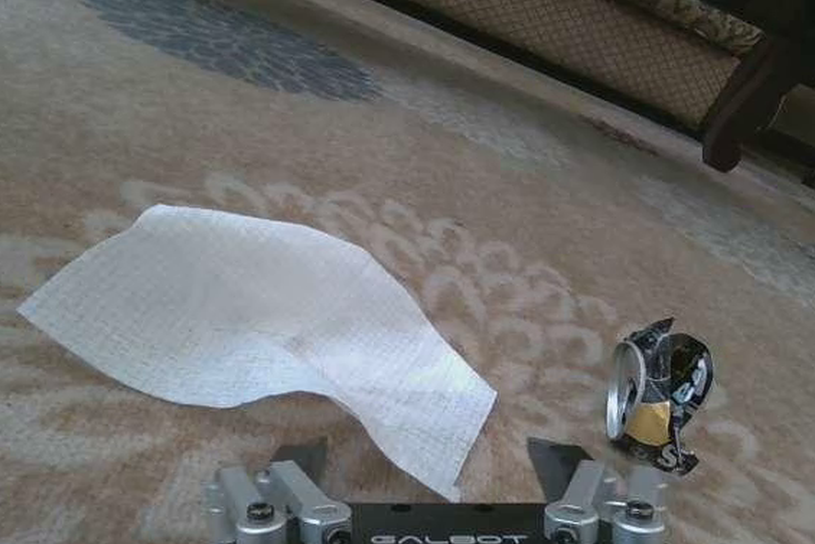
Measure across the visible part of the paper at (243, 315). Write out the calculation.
Physical size ≈ 18.9 cm
Edges: (78, 258), (492, 403)
Size in pixels = √((492 − 78)² + (403 − 258)²) = 439 px
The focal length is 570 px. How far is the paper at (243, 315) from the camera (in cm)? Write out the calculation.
Distance from the camera = focal length × physical size ÷ size in pixels = 570 × 18.9 ÷ 439 = 24.5 cm
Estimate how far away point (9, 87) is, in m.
0.37
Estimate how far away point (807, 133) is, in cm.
235.9
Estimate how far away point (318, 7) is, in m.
1.15
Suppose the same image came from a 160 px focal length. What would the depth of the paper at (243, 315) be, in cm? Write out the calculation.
Distance from the camera = focal length × physical size ÷ size in pixels = 160 × 18.9 ÷ 439 = 6.9 cm
